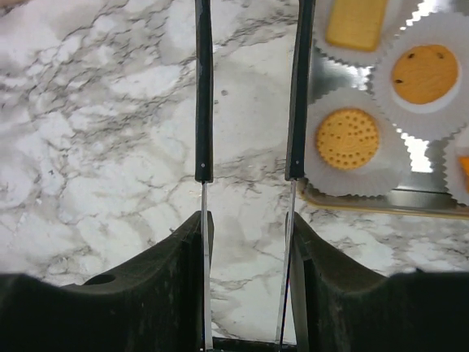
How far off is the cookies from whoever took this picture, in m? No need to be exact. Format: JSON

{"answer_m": 0.25}

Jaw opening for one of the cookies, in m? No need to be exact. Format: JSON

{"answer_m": 0.05}

